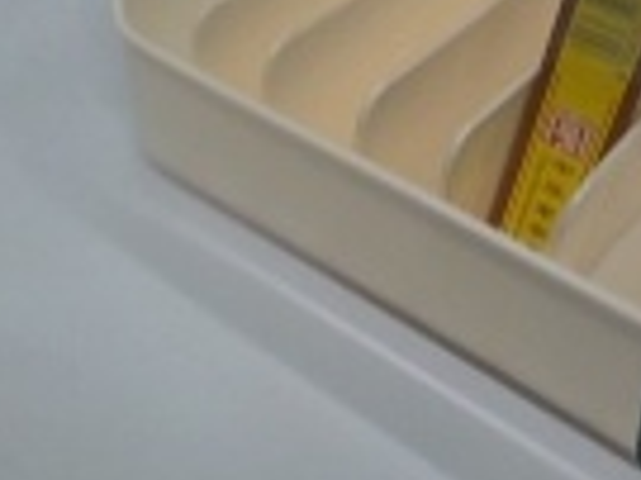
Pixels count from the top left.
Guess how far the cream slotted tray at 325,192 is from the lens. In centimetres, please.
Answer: 26.0 centimetres.
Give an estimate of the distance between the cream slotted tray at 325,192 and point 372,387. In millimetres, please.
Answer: 50 millimetres.
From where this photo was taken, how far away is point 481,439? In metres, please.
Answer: 0.258 metres.
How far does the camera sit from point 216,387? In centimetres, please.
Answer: 25.9 centimetres.
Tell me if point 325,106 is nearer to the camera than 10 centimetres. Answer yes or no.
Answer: No.
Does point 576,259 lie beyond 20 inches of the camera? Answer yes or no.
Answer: No.
